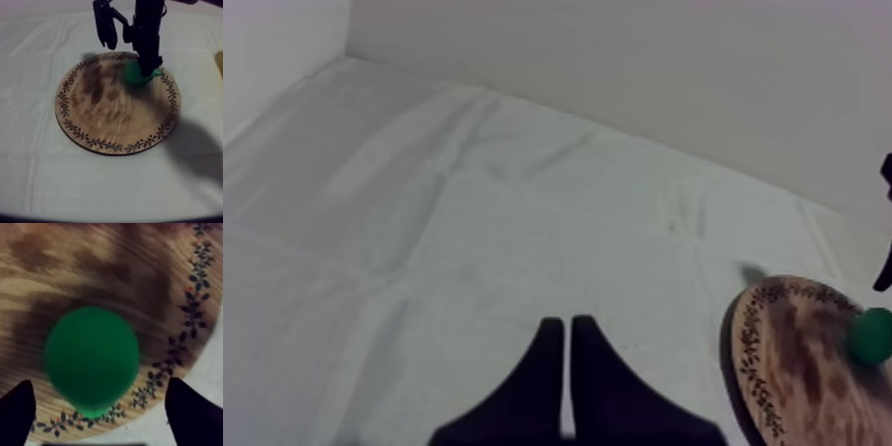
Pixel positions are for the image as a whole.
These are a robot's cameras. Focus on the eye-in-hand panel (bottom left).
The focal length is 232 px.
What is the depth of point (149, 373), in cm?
18.1
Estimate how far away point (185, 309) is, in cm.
16.7
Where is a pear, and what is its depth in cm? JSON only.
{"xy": [90, 359], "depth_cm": 12.6}
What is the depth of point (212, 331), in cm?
17.1
